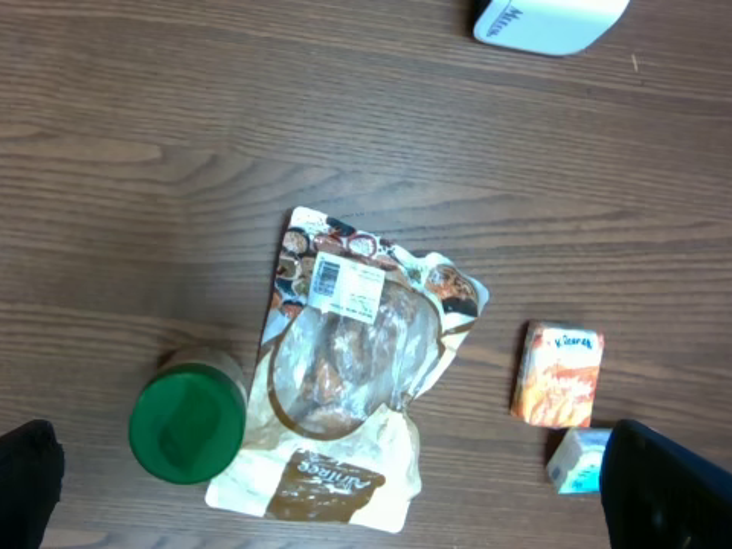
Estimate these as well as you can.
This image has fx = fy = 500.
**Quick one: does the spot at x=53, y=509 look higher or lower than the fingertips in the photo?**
In the photo, the spot at x=53, y=509 appears lower than the fingertips.

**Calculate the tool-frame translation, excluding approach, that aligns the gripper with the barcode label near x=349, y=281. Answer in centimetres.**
It's 3.0 cm right and 8.1 cm down in the gripper's frame.

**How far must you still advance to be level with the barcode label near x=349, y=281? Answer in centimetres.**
The barcode label near x=349, y=281: 23.3 cm.

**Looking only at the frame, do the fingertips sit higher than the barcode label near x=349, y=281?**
No.

